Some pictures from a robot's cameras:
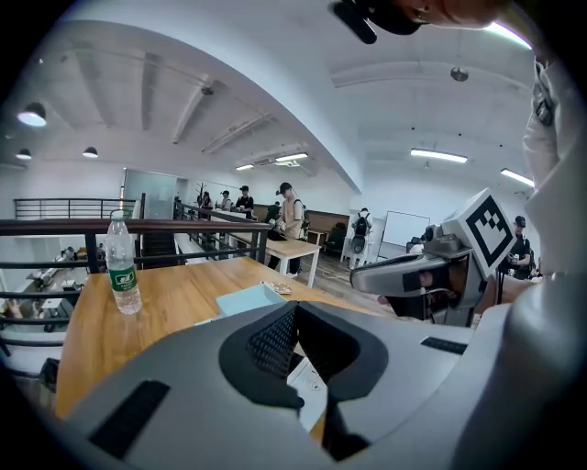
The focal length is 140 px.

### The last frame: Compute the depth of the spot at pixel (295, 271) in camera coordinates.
2.46 m

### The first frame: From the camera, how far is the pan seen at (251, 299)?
0.38 m

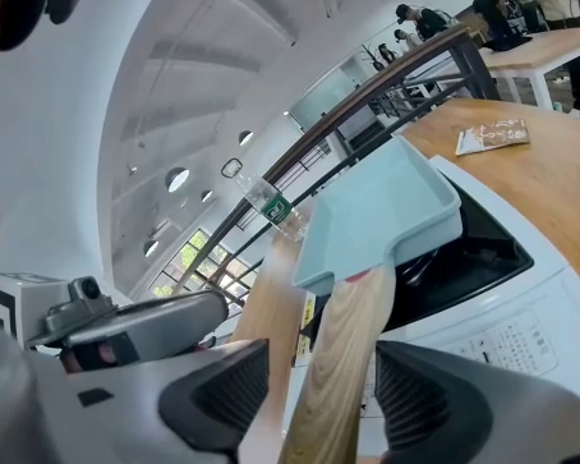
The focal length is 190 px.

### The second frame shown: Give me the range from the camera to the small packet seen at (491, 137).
0.23 m

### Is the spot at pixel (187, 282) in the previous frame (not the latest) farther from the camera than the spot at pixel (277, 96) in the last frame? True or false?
False

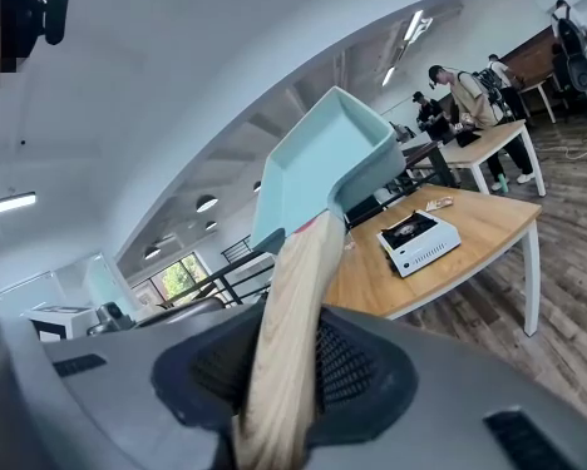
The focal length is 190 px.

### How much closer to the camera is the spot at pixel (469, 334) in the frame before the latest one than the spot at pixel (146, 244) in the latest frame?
4.69 m

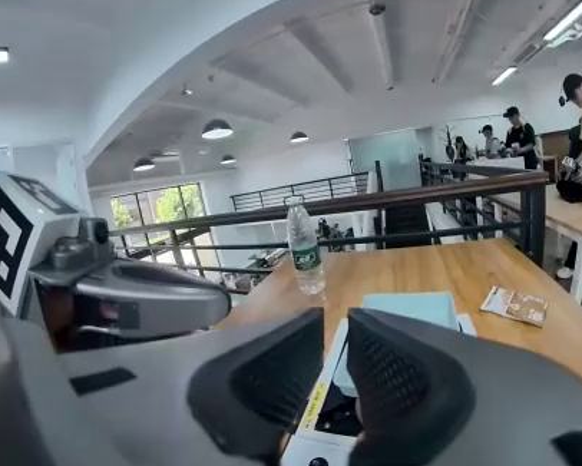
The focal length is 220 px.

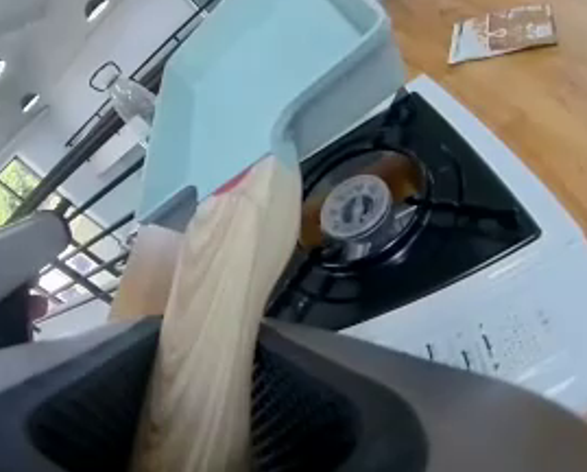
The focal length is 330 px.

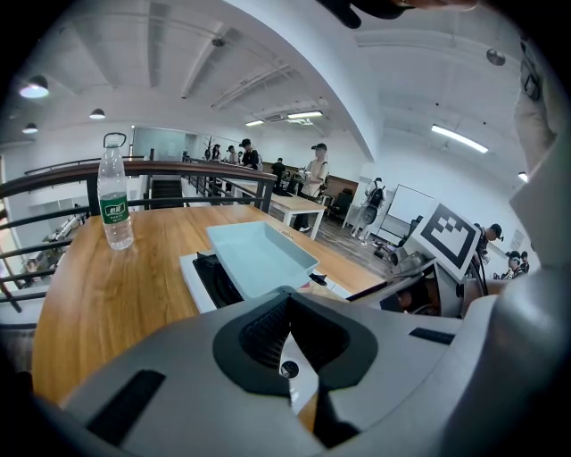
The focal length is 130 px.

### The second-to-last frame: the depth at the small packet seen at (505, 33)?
0.37 m

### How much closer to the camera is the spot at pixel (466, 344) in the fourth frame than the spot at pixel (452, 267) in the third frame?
0.47 m

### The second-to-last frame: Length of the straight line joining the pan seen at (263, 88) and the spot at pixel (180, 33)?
6.31 m

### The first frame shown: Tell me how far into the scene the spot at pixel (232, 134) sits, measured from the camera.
3.45 m

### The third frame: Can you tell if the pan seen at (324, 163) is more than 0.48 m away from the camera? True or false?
False

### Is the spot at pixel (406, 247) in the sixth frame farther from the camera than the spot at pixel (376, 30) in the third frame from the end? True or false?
False

